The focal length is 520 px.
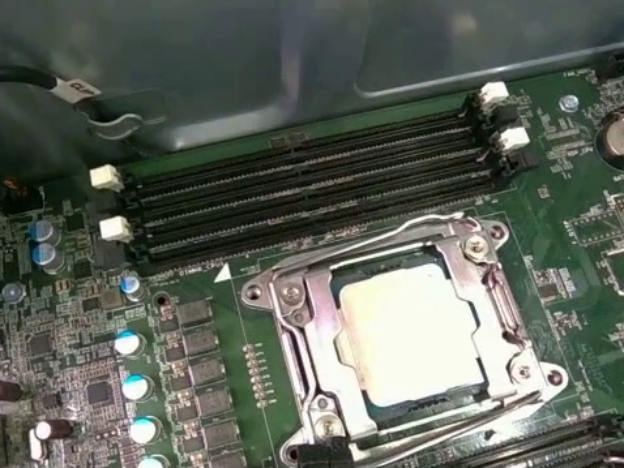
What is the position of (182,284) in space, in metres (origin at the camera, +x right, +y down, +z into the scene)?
(-0.046, 0.018, 0.183)

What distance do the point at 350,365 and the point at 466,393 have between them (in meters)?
0.040

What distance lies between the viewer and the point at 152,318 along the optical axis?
0.178 m

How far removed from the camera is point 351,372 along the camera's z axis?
0.170 m

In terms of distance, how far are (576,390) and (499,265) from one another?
5.1 cm

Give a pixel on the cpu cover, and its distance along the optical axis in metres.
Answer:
(319,323), 0.175 metres

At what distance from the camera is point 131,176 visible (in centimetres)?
18.3

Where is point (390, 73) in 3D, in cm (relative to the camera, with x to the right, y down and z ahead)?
(3.0, -6.0, 19.9)

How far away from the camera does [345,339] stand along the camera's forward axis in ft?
0.570

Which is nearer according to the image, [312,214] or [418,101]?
[312,214]

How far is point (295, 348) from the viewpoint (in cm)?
17.5

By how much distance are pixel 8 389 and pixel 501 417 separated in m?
0.162

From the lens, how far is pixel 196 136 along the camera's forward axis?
20.2 cm

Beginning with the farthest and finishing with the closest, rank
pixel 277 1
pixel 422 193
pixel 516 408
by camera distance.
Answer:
1. pixel 422 193
2. pixel 516 408
3. pixel 277 1

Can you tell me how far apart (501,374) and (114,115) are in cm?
15.9

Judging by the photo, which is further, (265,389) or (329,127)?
(329,127)

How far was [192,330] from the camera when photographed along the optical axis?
17.5 centimetres

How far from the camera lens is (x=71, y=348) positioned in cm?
17.2
